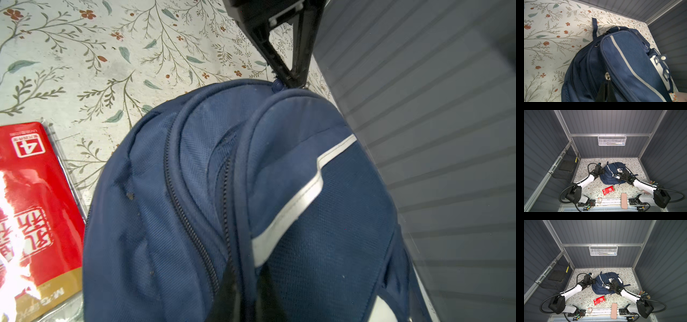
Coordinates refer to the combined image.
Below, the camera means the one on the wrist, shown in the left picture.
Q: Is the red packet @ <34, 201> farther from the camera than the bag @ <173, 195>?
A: yes
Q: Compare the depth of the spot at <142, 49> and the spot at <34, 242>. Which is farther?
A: the spot at <142, 49>
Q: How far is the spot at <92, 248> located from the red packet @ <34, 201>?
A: 9.4 cm
